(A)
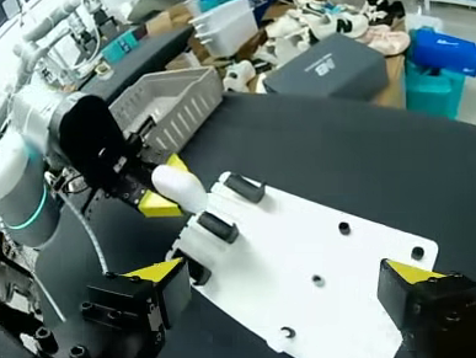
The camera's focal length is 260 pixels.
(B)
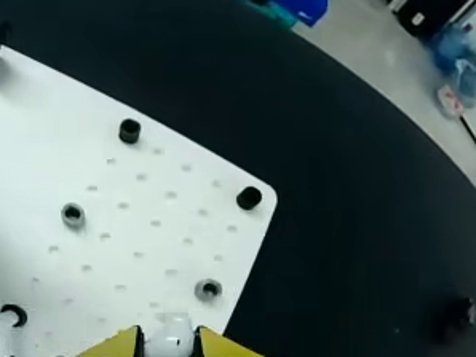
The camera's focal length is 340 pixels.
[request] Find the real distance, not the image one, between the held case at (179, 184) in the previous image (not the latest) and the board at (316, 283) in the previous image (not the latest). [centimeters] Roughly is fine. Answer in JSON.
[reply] {"estimate_cm": 16}
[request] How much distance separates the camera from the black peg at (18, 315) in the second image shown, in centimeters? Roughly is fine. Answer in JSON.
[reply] {"estimate_cm": 12}
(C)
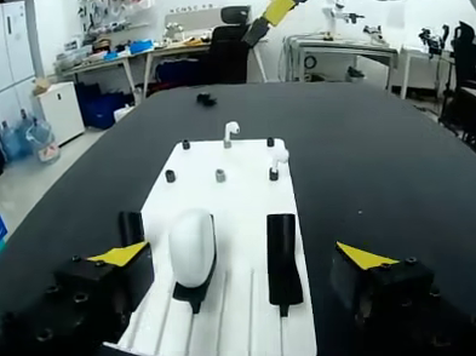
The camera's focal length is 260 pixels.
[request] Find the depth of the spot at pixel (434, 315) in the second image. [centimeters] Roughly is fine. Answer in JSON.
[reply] {"estimate_cm": 25}
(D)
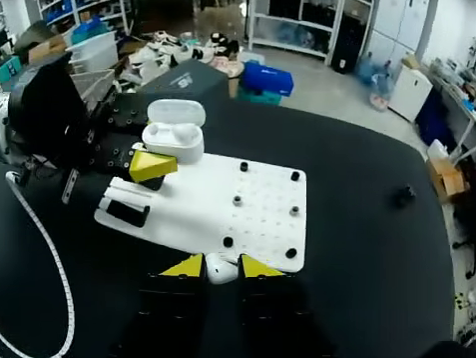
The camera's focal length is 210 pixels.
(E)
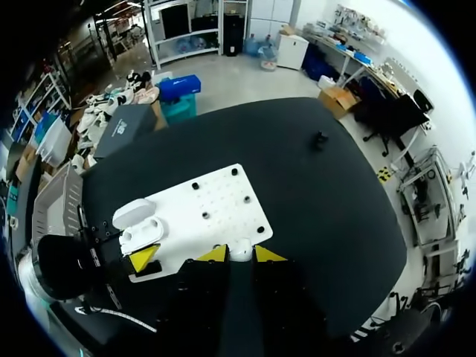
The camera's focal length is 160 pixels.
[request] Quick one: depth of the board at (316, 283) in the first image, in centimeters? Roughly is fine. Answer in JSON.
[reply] {"estimate_cm": 23}
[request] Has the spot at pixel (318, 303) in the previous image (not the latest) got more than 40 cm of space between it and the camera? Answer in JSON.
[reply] {"estimate": false}
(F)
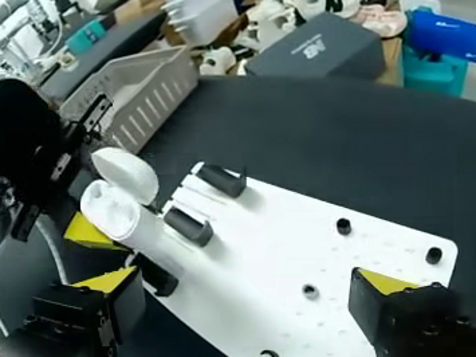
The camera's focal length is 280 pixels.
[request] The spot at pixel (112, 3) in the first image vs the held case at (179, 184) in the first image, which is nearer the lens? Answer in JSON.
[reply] {"estimate": "held case at (179, 184) in the first image"}
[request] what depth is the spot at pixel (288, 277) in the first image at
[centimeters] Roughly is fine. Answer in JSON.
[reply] {"estimate_cm": 25}
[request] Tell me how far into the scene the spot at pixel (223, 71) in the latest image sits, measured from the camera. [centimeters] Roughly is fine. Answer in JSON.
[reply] {"estimate_cm": 96}
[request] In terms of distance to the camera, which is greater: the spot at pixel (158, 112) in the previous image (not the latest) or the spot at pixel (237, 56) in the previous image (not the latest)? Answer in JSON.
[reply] {"estimate": "spot at pixel (237, 56) in the previous image (not the latest)"}
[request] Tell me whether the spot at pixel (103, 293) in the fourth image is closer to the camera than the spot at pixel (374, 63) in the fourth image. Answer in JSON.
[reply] {"estimate": true}
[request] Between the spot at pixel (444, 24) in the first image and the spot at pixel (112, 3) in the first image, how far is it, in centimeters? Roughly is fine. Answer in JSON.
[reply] {"estimate_cm": 487}
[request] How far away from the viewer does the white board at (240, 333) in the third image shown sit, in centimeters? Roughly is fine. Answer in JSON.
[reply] {"estimate_cm": 15}
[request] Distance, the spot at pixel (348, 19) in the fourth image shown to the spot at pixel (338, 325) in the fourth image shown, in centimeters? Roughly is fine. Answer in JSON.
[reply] {"estimate_cm": 326}
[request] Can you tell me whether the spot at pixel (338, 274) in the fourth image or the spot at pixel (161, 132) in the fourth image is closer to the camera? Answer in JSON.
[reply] {"estimate": "spot at pixel (161, 132) in the fourth image"}
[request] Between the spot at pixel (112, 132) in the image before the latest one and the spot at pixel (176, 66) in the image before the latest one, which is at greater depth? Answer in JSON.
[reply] {"estimate": "spot at pixel (176, 66) in the image before the latest one"}
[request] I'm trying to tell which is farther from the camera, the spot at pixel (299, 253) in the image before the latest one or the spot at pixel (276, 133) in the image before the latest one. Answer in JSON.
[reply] {"estimate": "spot at pixel (276, 133) in the image before the latest one"}
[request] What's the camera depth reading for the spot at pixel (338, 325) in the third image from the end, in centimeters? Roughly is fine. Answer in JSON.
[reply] {"estimate_cm": 20}
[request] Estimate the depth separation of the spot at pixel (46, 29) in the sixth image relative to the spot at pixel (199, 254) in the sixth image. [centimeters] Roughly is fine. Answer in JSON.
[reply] {"estimate_cm": 121}
